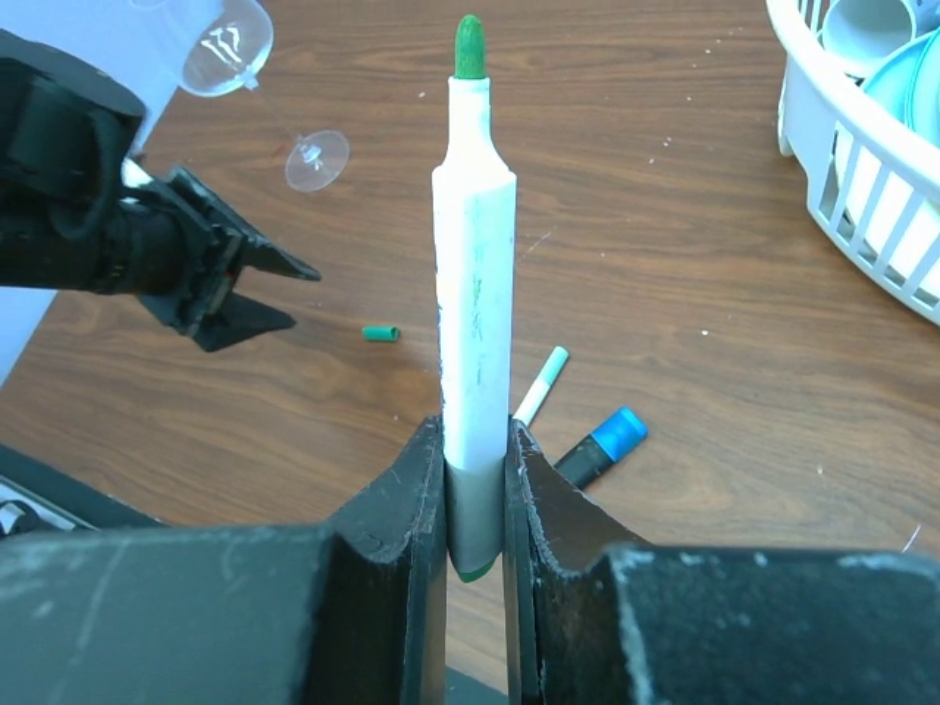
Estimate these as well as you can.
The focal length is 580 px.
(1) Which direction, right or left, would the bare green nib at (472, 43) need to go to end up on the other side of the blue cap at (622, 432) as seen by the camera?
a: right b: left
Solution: a
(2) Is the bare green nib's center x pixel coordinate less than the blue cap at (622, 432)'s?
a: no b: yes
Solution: b
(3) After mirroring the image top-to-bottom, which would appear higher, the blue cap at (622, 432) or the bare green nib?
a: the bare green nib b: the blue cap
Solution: b
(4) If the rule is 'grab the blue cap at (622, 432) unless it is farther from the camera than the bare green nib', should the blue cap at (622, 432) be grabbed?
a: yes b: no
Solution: b
